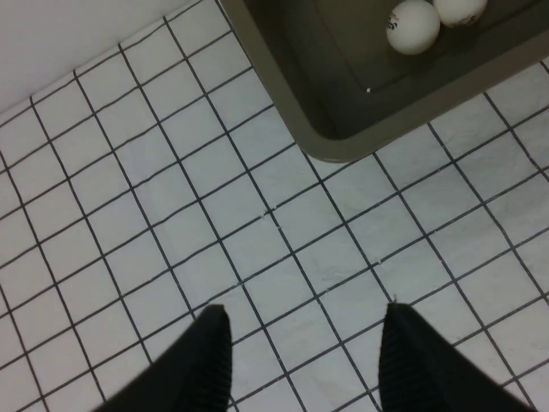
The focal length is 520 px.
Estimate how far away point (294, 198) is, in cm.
41.5
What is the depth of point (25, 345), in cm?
43.8
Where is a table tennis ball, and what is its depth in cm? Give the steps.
Location: (412, 32)
Edge pixels: (387, 27), (439, 27)
Size in pixels = 439 - 387 = 52 px
Physical size ~ 3.8 cm
Distance from the camera = focal length * physical size / size in pixels = 520 * 3.8 / 52 = 38.0 cm
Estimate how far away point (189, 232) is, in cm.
42.7
